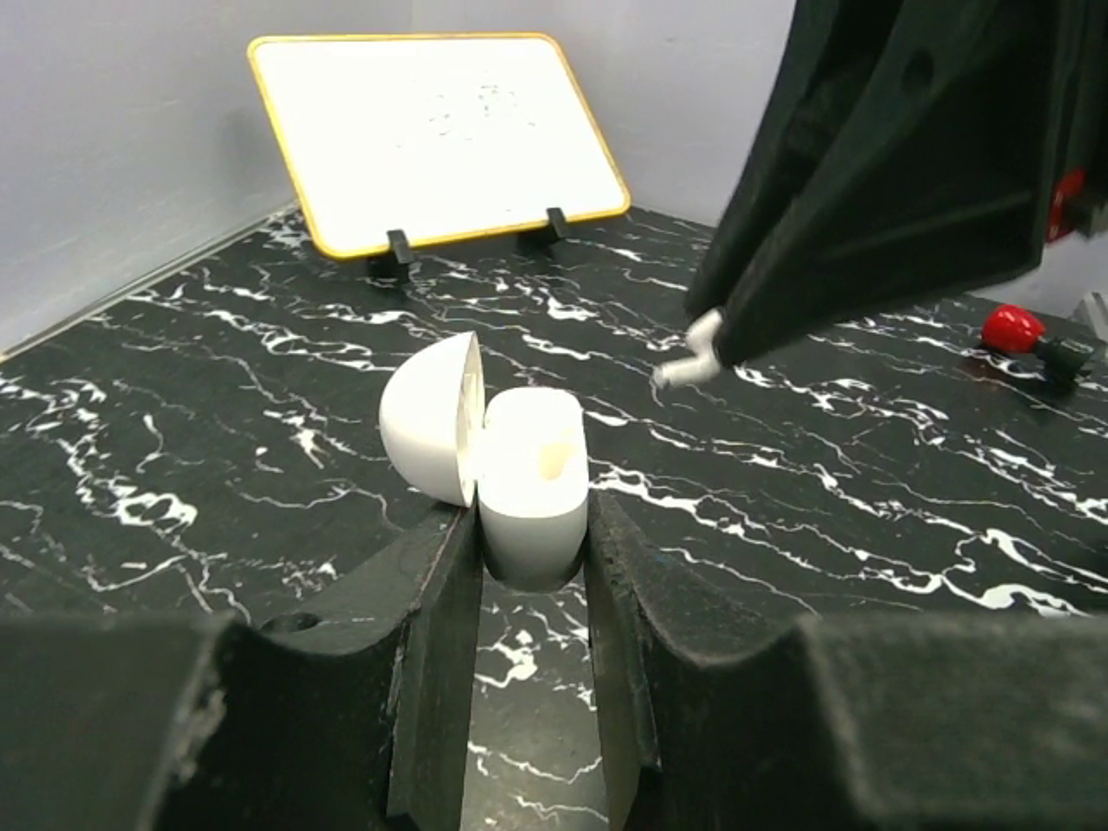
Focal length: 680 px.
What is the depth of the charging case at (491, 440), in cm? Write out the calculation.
True span ≈ 4.8 cm
Edge pixels: (412, 355), (583, 539)
Span in pixels = √((583 - 412)² + (539 - 355)²) = 251 px
Depth = focal length · true span / span in pixels = 680 · 4.8 / 251 = 13.0 cm
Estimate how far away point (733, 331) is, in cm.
18.1
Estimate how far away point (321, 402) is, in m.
0.425
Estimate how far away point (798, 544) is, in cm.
37.1
